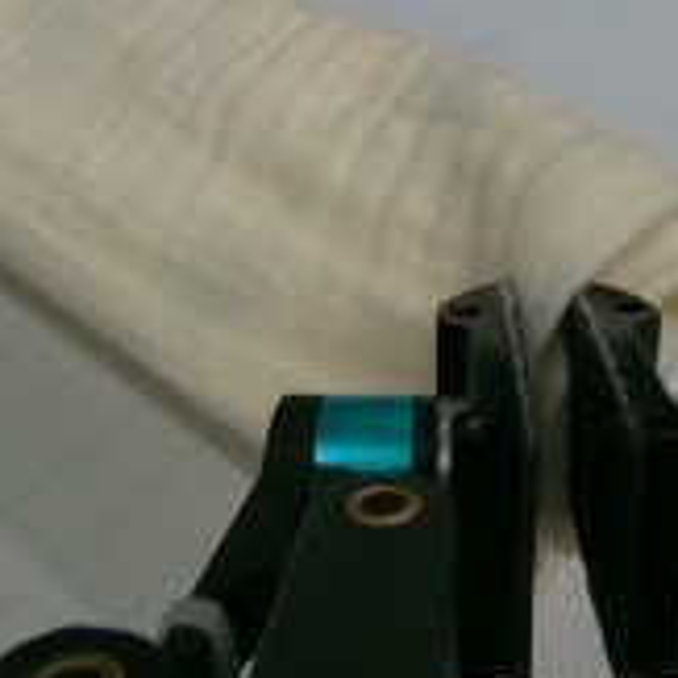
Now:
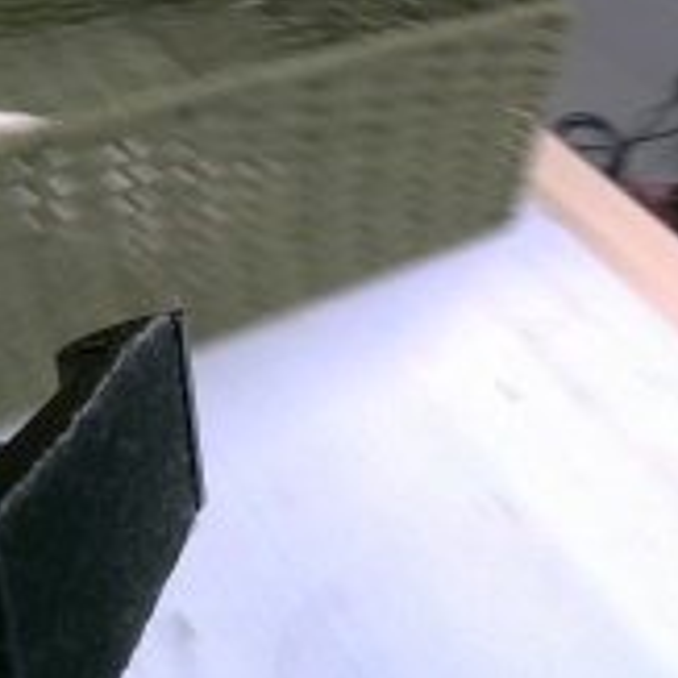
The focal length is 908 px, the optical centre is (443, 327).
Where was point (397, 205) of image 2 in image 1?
out of view
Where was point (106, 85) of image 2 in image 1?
out of view
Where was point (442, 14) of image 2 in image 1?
out of view
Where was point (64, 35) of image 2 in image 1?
out of view
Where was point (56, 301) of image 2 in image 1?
out of view
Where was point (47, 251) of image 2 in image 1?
out of view
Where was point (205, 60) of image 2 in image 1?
out of view
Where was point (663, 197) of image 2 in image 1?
out of view
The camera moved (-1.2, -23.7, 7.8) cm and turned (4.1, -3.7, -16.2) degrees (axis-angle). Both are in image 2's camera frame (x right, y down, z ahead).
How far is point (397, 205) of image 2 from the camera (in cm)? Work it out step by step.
Match in image 1: out of view, so can't triangulate
Estimated depth ~ 38.7 cm
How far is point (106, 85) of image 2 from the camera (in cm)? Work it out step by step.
Match in image 1: out of view, so can't triangulate
Estimated depth ~ 48.4 cm
